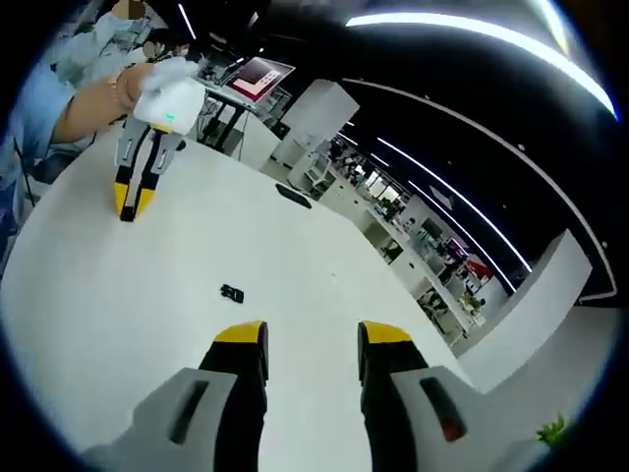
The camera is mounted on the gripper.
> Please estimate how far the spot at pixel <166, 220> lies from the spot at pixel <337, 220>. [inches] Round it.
30 in
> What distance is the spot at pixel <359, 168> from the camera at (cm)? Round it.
421 cm
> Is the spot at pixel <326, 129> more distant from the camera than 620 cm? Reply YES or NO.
NO
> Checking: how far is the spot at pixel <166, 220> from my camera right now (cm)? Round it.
25 cm
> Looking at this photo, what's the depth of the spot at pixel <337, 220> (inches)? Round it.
37 in
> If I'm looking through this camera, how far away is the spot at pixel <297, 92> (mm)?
4210 mm
